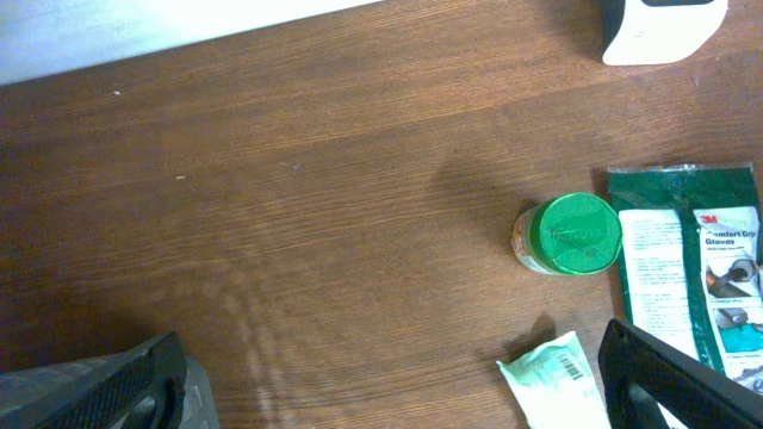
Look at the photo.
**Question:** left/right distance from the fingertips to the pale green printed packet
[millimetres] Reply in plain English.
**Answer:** About 149 mm right, I think.

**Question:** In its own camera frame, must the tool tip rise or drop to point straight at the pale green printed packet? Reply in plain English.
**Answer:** Looks like down.

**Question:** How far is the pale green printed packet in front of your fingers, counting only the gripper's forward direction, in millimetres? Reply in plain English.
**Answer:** It's 173 mm.

